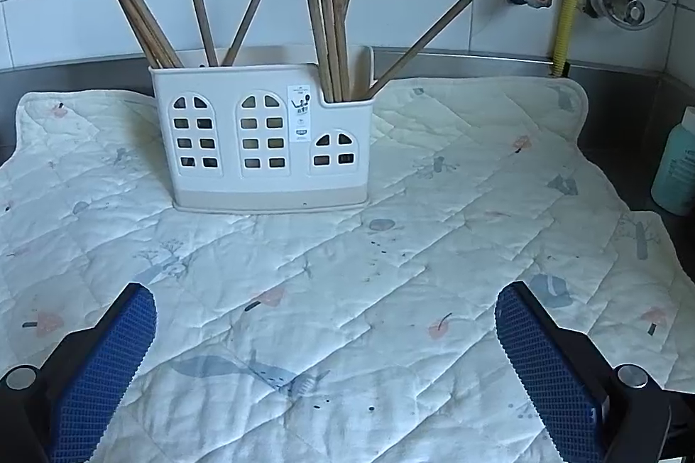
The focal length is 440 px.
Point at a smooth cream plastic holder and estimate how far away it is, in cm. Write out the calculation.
Pixel: (263, 138)
Edge pixels: (163, 138), (368, 138)
Size in pixels = 368 - 163 = 205 px
Real size ~ 18.6 cm
Depth = focal length * real size / size in pixels = 440 * 18.6 / 205 = 39.9 cm
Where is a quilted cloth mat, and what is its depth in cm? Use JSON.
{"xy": [324, 323], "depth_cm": 29.0}
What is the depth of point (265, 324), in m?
0.289
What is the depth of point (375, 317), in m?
0.294
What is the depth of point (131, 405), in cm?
22.3
